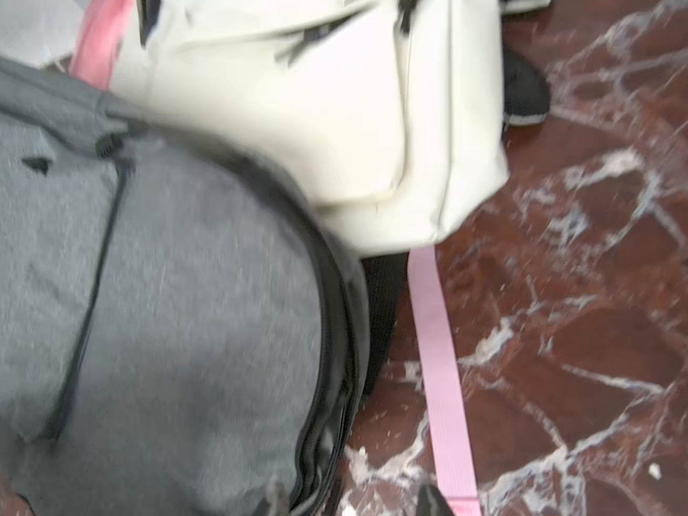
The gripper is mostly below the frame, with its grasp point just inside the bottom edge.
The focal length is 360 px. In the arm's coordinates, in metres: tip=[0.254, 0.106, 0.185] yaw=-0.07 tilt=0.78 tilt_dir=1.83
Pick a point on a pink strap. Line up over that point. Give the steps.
Pink strap: at (441, 372)
Where the gripper would land: (428, 437)
Gap right in the picture ≈ 0.013 m
Gap up in the picture ≈ 0.044 m
Picture right, in the arm's axes = (cos(yaw), sin(yaw)) = (cos(-0.07), sin(-0.07)) = (0.998, -0.070)
Picture up, in the arm's axes = (-sin(yaw), cos(yaw)) = (0.070, 0.998)
Move = gap right × picture right + gap up × picture up = 0.013 × (0.998, -0.070) + 0.044 × (0.070, 0.998) = (0.016, 0.043) m
New position = tip + move = (0.254, 0.106) + (0.016, 0.043) = (0.270, 0.149) m
Distance to move = √(0.016² + 0.043²) = 0.046 m
Lined up to begin with (within 0.02 m)? 0.046 ≥ 0.02, so no
